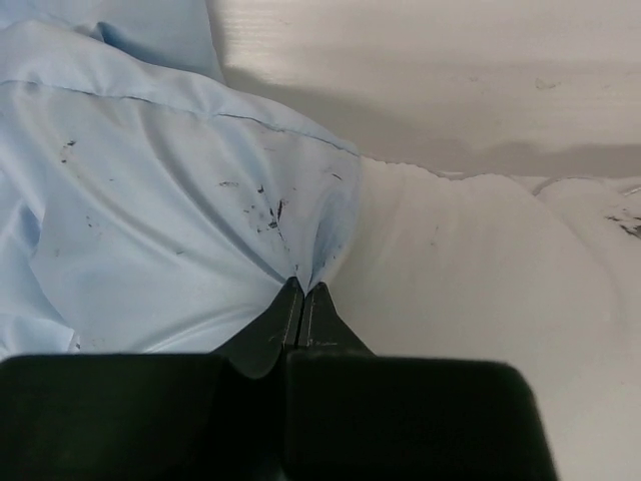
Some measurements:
how far forward must the claw go to be level with the blue cloth at (x=167, y=194)
Measure in cm. Tell me briefly.
=> 5.7 centimetres forward.
Lateral shift needed to align the end effector with the blue cloth at (x=167, y=194)? Measure in cm. Tell me briefly.
=> 6.9 centimetres left or so.
